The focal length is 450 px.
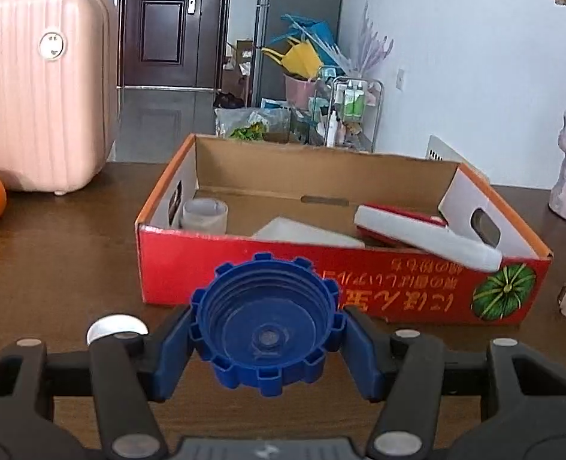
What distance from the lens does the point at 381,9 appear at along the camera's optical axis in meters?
2.02

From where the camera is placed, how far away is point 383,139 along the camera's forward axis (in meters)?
2.00

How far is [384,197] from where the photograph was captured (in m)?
0.53

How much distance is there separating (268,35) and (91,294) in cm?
275.6

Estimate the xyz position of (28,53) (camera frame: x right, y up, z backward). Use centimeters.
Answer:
(-25.7, 17.5, -37.4)

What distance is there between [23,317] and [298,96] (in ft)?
8.04

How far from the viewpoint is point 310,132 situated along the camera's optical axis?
2.31m

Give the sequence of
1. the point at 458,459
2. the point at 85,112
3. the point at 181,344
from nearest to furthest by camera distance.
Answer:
the point at 458,459
the point at 181,344
the point at 85,112

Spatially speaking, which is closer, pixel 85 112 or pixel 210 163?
pixel 85 112

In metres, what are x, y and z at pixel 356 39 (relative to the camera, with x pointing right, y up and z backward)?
(0.435, 1.101, -2.415)

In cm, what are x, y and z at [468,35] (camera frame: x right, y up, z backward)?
(60.5, 61.9, -126.1)

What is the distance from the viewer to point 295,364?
0.13 m

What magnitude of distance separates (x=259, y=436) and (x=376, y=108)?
195.5cm

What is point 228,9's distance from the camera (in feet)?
13.67

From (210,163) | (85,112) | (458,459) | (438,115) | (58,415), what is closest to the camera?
(458,459)

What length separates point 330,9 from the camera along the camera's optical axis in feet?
8.96

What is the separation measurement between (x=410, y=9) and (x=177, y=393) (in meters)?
1.86

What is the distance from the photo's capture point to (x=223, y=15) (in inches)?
164.95

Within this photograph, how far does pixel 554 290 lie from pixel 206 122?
3378mm

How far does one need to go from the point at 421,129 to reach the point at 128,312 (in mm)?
1523

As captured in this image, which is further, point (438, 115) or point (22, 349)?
point (438, 115)

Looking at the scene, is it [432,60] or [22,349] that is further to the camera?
[432,60]

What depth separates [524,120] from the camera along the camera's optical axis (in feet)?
3.33
